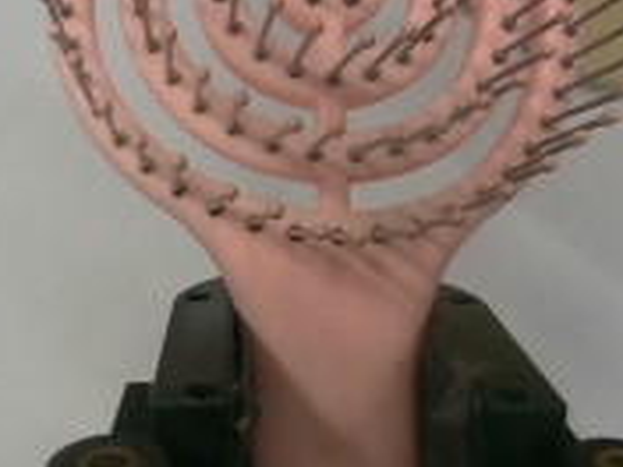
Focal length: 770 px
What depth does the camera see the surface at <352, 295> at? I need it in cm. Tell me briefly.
About 8.1 cm from the camera.
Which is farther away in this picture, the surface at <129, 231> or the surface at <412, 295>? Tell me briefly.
I think the surface at <129, 231>.
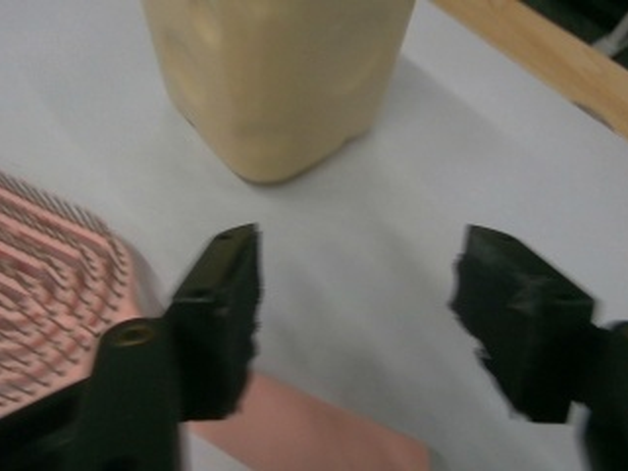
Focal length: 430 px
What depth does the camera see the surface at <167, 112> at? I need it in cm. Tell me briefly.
About 20.8 cm from the camera.
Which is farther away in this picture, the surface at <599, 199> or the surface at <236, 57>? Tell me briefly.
I think the surface at <599, 199>.
